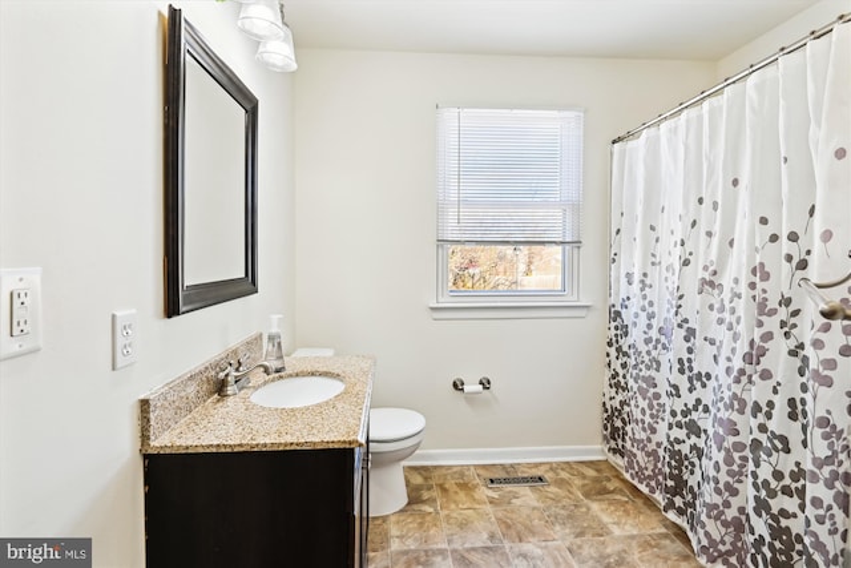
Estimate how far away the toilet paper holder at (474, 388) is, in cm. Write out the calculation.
Edges: (452, 386), (491, 384)
Actual span ≈ 24.0 cm
Span in pixels = √((491 − 452)² + (386 − 384)²) = 39 px
Focal length ≈ 440 px
Depth = focal length × actual span ÷ span in pixels = 440 × 24.0 ÷ 39 = 270.8 cm
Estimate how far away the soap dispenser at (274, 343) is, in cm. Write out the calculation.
Edges: (272, 314), (276, 373)
Actual span ≈ 22.9 cm
Span in pixels = √((276 − 272)² + (373 − 314)²) = 59 px
Depth = focal length × actual span ÷ span in pixels = 440 × 22.9 ÷ 59 = 170.8 cm
